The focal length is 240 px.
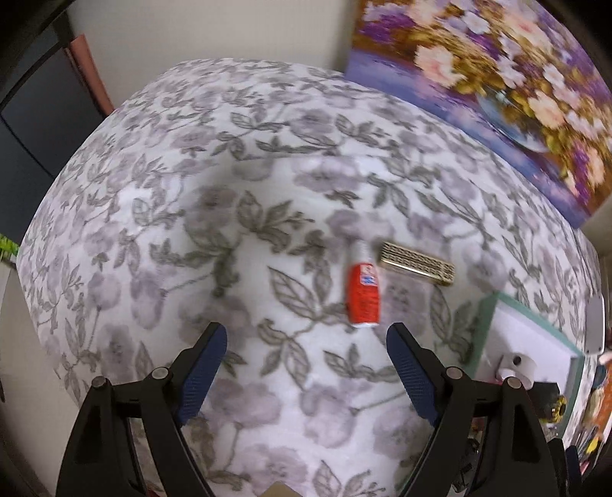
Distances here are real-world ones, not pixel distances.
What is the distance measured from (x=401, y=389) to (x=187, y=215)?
0.277 metres

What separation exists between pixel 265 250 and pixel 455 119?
38.8 cm

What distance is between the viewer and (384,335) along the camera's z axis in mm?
194

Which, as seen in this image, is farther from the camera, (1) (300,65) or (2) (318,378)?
(1) (300,65)

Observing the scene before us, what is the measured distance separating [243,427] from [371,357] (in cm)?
13.0

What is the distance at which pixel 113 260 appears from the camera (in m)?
0.214

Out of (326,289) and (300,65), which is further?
(300,65)

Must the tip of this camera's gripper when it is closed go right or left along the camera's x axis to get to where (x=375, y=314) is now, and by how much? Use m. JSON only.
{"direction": "right", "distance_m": 0.057}

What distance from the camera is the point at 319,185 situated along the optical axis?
245 mm

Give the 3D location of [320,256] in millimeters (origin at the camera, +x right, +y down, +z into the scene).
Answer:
(15, -6, 218)

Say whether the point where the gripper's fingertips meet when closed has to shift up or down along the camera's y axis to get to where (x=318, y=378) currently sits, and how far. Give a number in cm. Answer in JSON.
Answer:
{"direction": "down", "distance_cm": 6.3}

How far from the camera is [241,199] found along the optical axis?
9.33 inches

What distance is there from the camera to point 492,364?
0.577 feet

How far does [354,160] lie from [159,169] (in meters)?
0.255

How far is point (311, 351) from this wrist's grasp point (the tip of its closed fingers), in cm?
7.2

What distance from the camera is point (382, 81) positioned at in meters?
0.305

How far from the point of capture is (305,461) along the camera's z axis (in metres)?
0.154

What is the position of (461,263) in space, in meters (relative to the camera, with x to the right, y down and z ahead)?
(0.170, 0.001, 0.216)

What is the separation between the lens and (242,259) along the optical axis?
21.6 centimetres

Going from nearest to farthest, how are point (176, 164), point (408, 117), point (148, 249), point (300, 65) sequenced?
1. point (148, 249)
2. point (176, 164)
3. point (408, 117)
4. point (300, 65)

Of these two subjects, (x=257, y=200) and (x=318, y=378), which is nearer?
(x=318, y=378)

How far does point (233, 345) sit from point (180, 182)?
195 millimetres

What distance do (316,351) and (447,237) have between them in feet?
0.603

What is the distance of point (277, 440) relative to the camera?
0.530 feet

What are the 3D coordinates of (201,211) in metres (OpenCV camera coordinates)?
(-0.112, -0.056, 0.233)

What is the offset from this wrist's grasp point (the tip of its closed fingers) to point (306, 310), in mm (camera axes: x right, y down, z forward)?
(2, 6, 71)

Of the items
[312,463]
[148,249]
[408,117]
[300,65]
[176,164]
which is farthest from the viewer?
[300,65]
